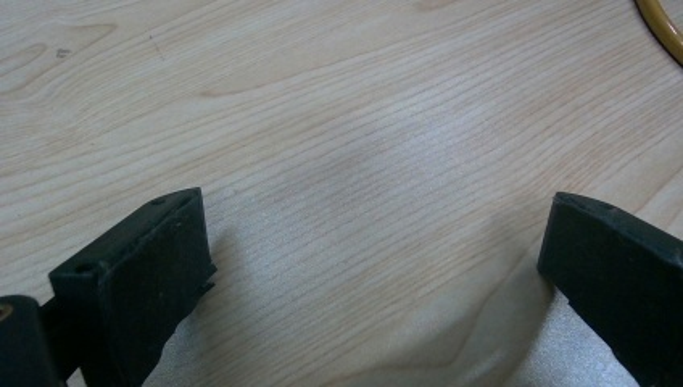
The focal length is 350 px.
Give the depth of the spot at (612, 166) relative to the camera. 13.2 cm
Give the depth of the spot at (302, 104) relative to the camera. 13.9 cm
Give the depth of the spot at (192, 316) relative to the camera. 10.7 cm
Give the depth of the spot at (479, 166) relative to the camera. 13.1 cm
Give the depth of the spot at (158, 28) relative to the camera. 15.1 cm
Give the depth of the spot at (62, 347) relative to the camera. 5.5 cm
